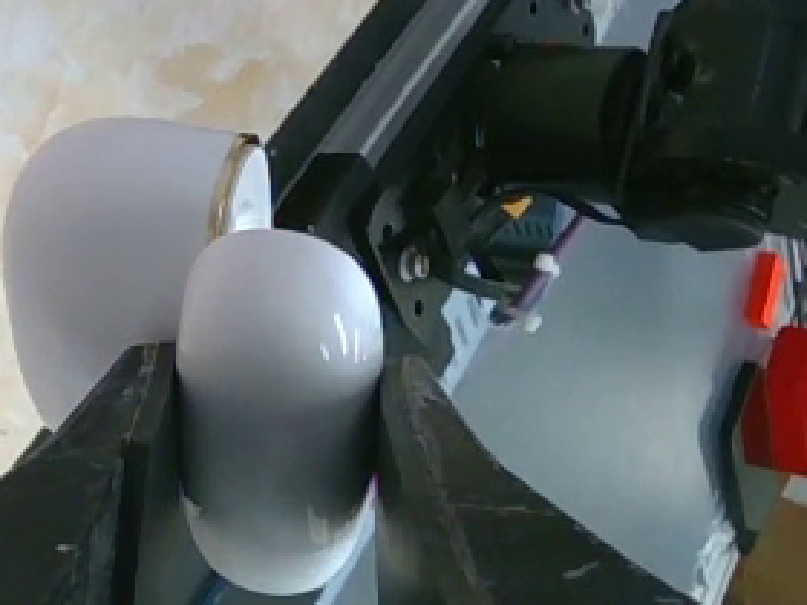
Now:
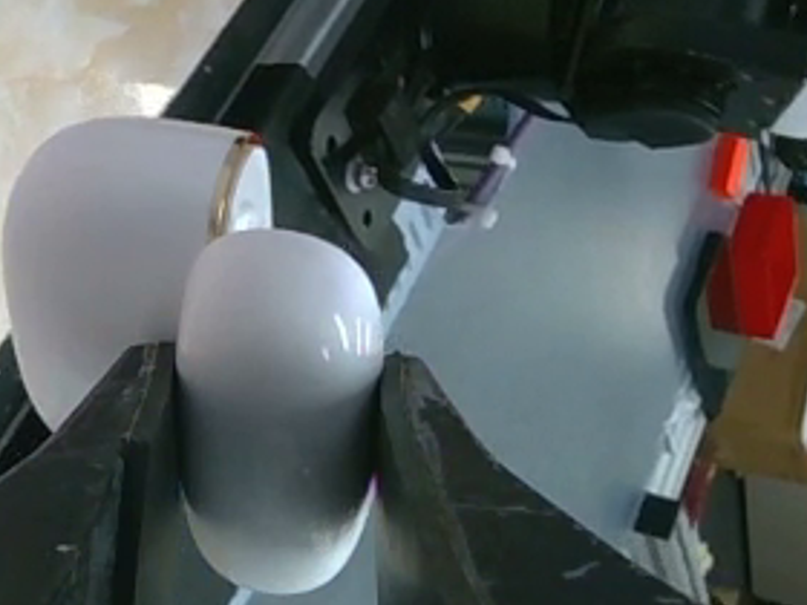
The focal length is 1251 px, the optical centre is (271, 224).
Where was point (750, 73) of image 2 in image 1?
[789, 177]
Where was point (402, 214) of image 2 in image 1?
[450, 307]
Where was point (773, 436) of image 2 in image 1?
[802, 597]
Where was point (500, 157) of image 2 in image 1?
[545, 263]
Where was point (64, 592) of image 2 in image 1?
on the gripper
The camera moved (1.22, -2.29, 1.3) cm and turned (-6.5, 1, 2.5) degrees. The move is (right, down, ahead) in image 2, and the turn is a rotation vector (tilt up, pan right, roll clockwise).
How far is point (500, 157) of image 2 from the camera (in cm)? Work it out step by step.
In image 1: (545, 263)
Lens distortion: small
Corrected for the turn = (545, 263) rotated by (6.5, -1, -2.5) degrees = (521, 109)
Parallax in y = 109 − 157 = -48 px
Pixels from centre = 109 − 224 = -115 px
Depth = (focal length × move down − pixels from centre × move ahead) / parallax = (1251 × (-2.29) − (-115) × 1.3) / (-48) = (-2864.79 − (-149.5)) / (-48) = -2715.29 / (-48) = 56.6 cm
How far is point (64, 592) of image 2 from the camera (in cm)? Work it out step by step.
In image 1: it moves with the camera, so can't triangulate
Depth by eye ≈ 7.9 cm
